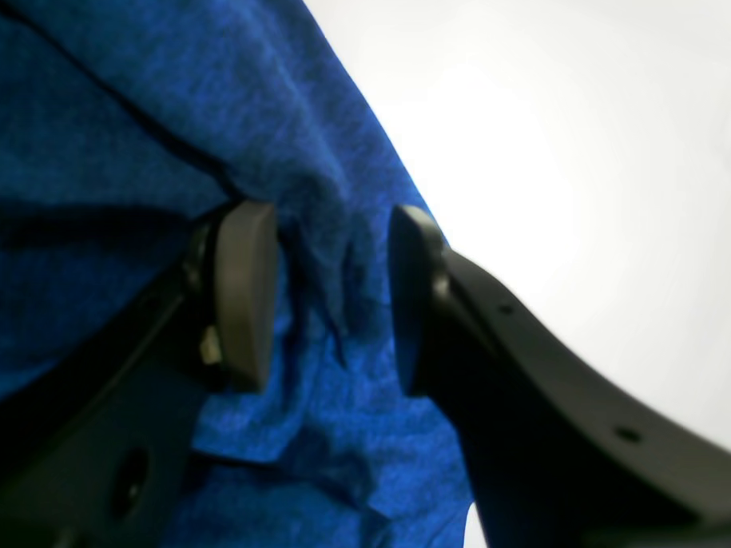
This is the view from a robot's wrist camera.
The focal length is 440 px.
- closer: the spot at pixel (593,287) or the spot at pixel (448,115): the spot at pixel (448,115)
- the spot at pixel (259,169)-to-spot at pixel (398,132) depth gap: 3.4 cm
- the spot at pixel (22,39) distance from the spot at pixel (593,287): 21.5 cm
